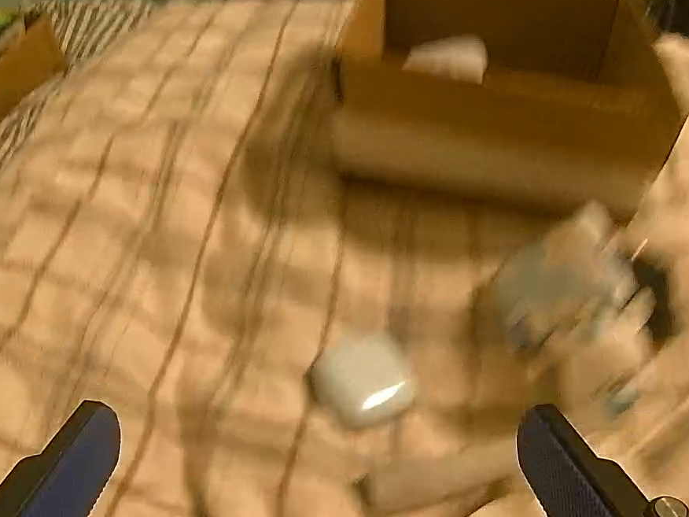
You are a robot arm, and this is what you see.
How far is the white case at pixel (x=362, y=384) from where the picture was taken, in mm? 248 millimeters from the camera.
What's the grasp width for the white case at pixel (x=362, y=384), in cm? About 5.2 centimeters, judging by the image.
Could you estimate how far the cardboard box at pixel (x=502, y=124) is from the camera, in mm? I'd estimate 255 millimeters.
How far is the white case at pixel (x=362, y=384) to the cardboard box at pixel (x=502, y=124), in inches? About 6.5 inches, straight-line.
